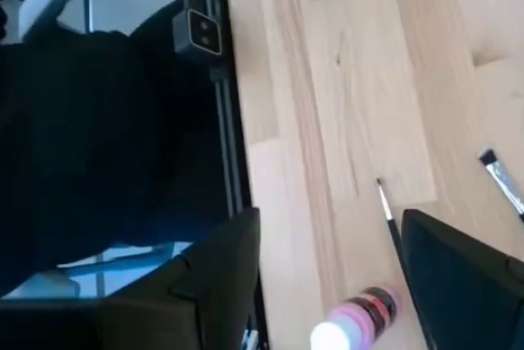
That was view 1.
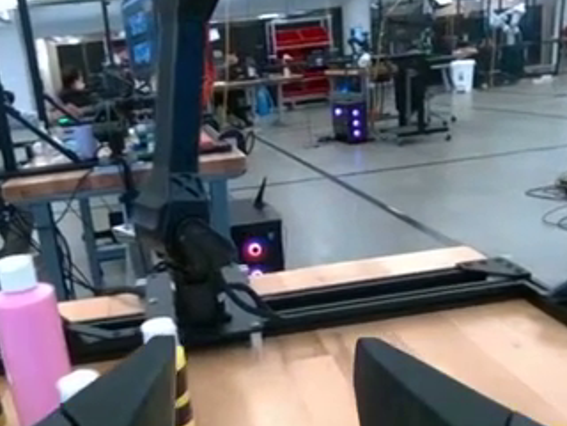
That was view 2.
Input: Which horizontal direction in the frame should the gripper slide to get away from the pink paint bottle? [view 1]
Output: left
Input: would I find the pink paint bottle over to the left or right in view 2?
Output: left
